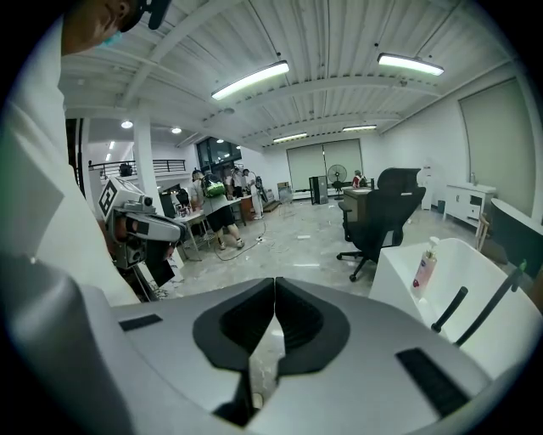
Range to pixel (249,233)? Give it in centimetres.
295.6 centimetres or so.

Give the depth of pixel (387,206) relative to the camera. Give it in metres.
Depth: 0.718 metres.

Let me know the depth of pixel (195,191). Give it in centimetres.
I'd estimate 217.4 centimetres.

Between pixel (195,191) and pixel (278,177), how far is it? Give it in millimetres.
I get 4379 millimetres.

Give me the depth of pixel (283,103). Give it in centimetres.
Roughly 240.7 centimetres.

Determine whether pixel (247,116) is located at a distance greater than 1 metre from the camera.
Yes.

